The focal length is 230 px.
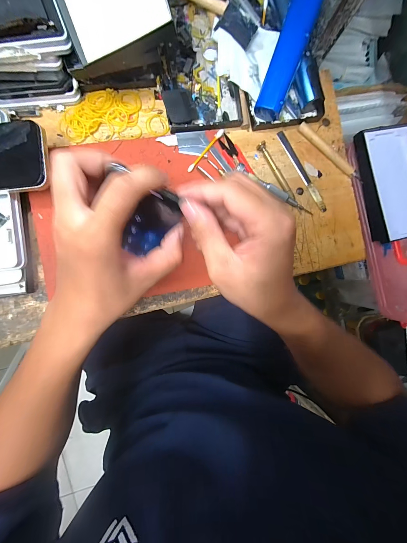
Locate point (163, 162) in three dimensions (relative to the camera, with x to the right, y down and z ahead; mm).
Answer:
(-52, -142, 302)

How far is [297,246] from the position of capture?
1.068 feet

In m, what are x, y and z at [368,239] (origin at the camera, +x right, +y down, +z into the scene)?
(0.271, -0.052, 0.365)

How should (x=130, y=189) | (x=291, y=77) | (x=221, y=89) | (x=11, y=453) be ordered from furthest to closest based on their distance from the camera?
1. (x=221, y=89)
2. (x=291, y=77)
3. (x=11, y=453)
4. (x=130, y=189)

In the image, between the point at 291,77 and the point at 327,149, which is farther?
the point at 327,149

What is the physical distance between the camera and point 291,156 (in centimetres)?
32.4

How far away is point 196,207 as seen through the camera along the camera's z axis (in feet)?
0.588

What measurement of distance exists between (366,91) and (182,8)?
350 mm

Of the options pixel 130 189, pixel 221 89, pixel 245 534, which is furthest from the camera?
pixel 221 89

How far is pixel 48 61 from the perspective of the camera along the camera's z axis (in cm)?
24.7

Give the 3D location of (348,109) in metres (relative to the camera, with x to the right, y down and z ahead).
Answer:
(0.274, -0.304, 0.428)

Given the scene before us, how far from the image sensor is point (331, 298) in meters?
0.505

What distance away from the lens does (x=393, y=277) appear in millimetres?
371

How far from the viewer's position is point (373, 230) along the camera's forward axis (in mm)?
353

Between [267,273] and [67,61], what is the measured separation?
1.024 ft

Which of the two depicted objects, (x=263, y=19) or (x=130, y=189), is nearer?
(x=130, y=189)

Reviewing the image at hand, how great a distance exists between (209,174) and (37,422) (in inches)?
13.37

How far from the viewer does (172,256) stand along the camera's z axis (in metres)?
0.202

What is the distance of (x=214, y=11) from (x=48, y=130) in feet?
0.834

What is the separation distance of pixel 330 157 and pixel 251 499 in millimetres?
415

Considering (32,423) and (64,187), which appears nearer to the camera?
(64,187)

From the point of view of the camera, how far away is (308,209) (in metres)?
0.327

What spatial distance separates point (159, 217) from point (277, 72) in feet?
0.775
